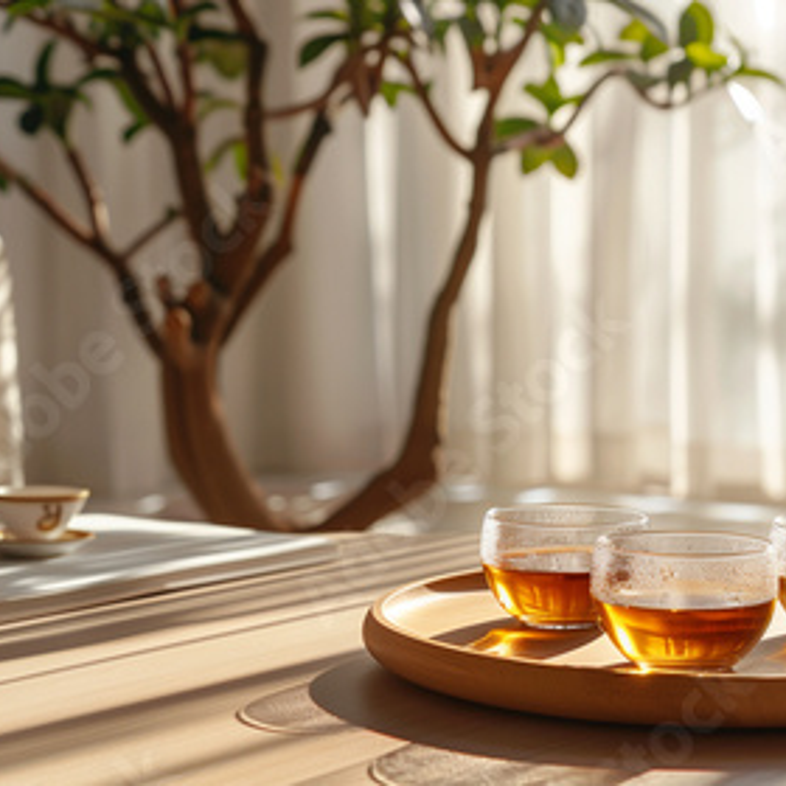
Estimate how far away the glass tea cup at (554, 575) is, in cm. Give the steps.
Edges: (481, 523), (648, 522)
True size ≈ 8.5 cm
Apparent size = √((648 - 481)² + (523 - 522)²) = 167 px
Focal length ≈ 1710 px
Distance from the camera = focal length × true size / apparent size = 1710 × 8.5 / 167 = 87.0 cm
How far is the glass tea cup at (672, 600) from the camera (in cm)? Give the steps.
Edges: (590, 592), (777, 592)
True size ≈ 8.2 cm
Apparent size = 777 - 590 = 187 px
Distance from the camera = focal length × true size / apparent size = 1710 × 8.2 / 187 = 75.0 cm
